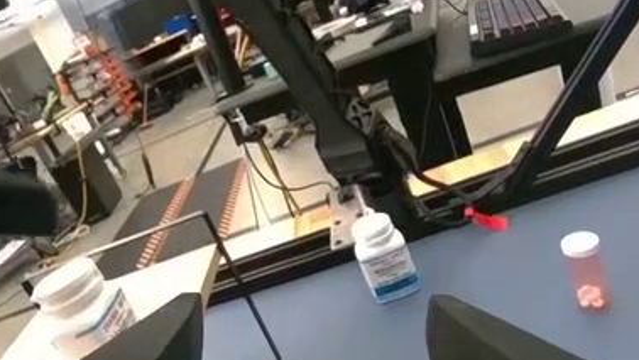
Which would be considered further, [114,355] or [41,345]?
[41,345]

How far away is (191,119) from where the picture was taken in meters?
4.897

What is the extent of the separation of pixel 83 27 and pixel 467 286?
15.091ft

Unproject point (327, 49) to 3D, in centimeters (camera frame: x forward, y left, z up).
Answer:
(114.1, -1.2, 26.2)

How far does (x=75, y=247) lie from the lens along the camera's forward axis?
3.793m

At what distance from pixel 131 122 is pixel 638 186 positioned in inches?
180.41

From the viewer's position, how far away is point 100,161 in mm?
4368

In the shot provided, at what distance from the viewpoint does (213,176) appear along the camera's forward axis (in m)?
4.017

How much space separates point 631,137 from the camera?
65.6 cm

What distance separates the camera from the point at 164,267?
481 mm

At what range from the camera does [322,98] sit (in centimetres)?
56.1

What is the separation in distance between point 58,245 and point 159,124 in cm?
143.3

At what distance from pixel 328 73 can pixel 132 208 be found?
3845mm

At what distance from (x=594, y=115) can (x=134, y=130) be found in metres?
4.530

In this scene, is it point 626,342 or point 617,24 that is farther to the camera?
point 617,24

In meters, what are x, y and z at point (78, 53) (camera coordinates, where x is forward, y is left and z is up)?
(4.418, 1.991, 1.045)

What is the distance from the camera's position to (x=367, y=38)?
1.086 meters

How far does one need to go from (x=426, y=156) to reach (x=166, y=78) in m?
4.070

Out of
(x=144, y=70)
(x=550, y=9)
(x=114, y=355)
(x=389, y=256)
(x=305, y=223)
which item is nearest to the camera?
(x=114, y=355)

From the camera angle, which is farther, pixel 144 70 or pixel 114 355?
pixel 144 70

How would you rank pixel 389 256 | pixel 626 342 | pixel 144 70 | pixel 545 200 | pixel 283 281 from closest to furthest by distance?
pixel 626 342 < pixel 389 256 < pixel 545 200 < pixel 283 281 < pixel 144 70

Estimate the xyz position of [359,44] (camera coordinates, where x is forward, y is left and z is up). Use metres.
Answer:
(1.076, -0.072, 0.255)

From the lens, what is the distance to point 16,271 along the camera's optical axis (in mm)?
3872
